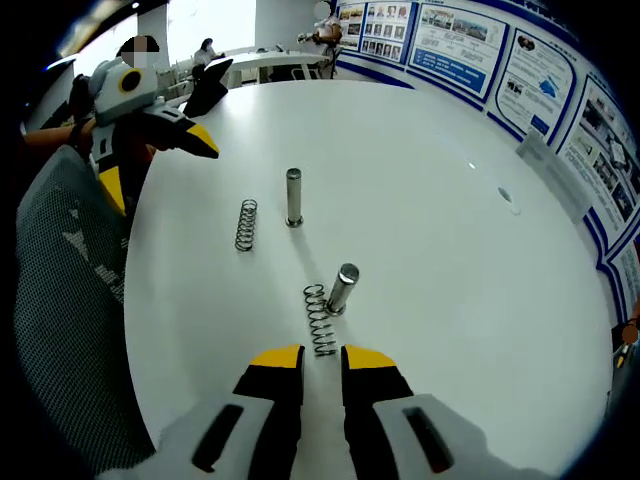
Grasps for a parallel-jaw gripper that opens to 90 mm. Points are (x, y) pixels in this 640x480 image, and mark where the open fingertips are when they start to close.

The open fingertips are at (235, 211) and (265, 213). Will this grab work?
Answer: Yes

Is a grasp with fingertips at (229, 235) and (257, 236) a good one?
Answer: Yes

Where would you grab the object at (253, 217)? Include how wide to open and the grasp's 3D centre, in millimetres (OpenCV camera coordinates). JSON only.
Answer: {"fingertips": [[229, 226], [265, 225]], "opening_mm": 36, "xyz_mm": [-72, -20, 189]}

